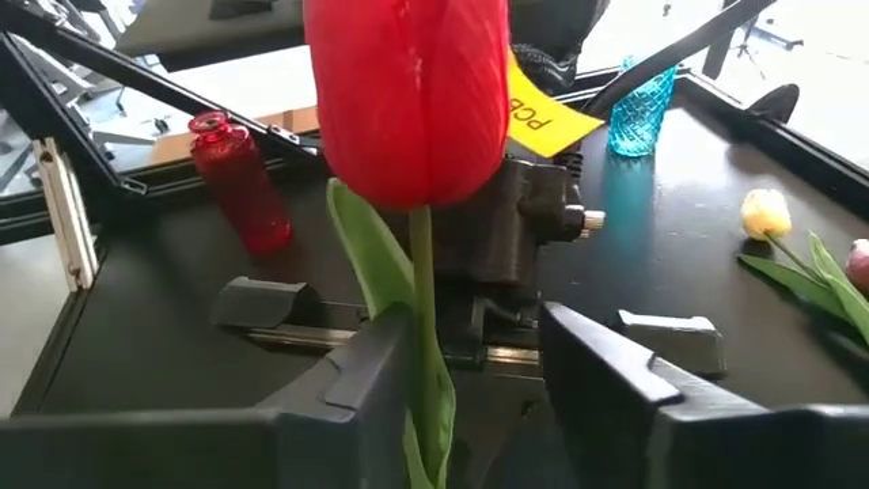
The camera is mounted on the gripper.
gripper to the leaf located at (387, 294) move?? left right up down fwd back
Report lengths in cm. 2.3 left, 0.9 up, 0.4 back
